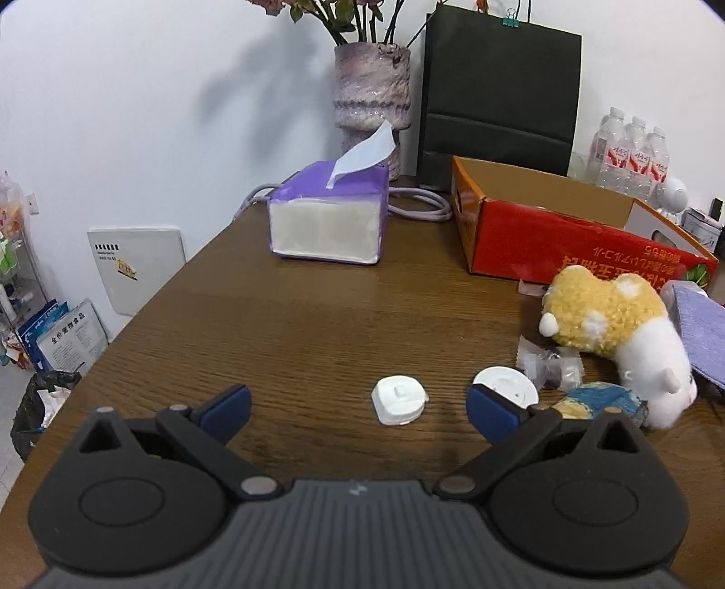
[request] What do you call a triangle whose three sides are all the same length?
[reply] An equilateral triangle
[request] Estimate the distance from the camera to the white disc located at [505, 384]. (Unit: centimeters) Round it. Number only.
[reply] 18
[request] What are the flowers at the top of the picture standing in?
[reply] A vase
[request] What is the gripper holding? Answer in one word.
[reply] Nothing
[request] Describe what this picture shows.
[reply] An open black gripper with blue pads faces a brown wooden table holding a small white container, a tissue pack, a plush toy, a red box and other items.
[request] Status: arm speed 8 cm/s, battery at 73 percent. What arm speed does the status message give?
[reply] 8 cm/s
